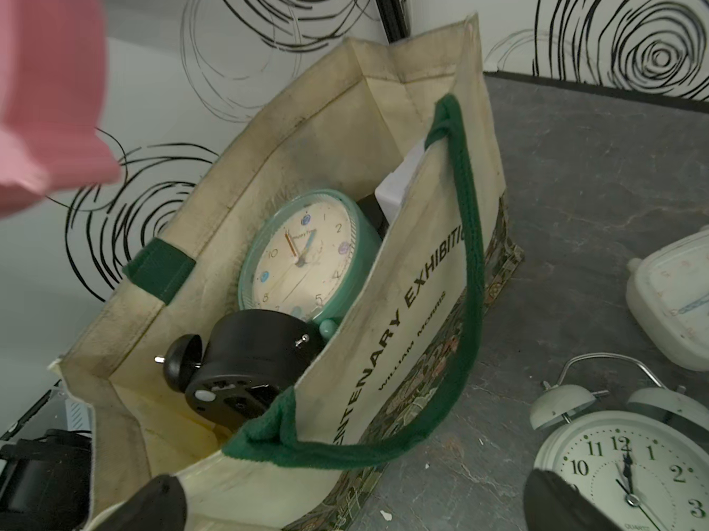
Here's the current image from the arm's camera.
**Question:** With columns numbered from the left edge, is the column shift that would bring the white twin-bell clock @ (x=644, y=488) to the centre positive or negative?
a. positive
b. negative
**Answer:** b

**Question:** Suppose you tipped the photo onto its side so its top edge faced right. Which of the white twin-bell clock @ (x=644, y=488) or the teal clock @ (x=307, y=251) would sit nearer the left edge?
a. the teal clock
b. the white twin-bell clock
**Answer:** b

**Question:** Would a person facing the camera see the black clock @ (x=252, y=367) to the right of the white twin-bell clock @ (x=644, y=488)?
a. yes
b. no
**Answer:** a

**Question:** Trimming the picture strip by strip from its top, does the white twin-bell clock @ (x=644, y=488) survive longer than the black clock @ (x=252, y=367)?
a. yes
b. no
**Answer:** a

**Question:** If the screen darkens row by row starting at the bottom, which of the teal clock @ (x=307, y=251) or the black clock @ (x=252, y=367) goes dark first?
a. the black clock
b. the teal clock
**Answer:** a

